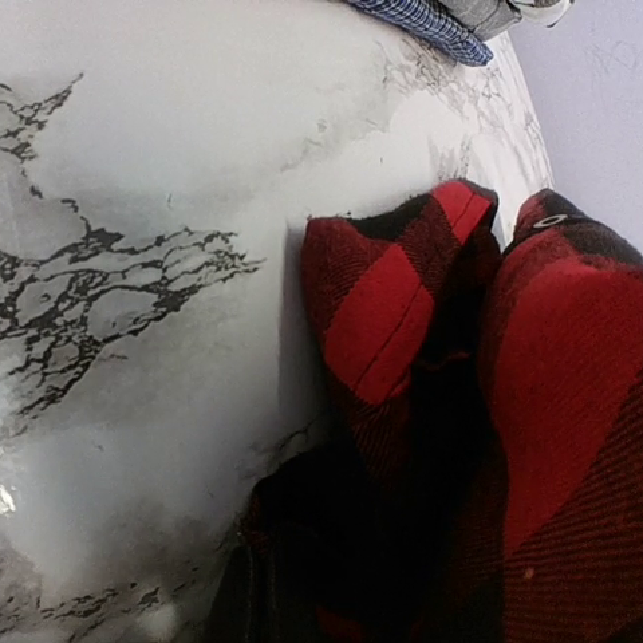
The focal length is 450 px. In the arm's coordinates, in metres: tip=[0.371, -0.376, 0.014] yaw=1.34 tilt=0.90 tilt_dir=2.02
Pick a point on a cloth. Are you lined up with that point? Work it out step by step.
Cloth: at (425, 19)
Spot straight below the gripper: (263, 565)
Error right in the image ~ 0.093 m
Error up in the image ~ 0.199 m
Image right, in the arm's axes = (cos(yaw), sin(yaw)) = (cos(1.34), sin(1.34)) = (0.229, 0.973)
Image up, in the arm's axes = (-sin(yaw), cos(yaw)) = (-0.973, 0.229)
Move = error right * image right + error up * image up = 0.093 * (0.229, 0.973) + 0.199 * (-0.973, 0.229) = (-0.172, 0.136) m
Goal = tip + move = (0.371, -0.376) + (-0.172, 0.136) = (0.199, -0.240) m
Distance to move = sqrt((-0.172)**2 + 0.136**2) = 0.219 m
Lined up (within 0.02 m)? 0.219 >= 0.02, so no
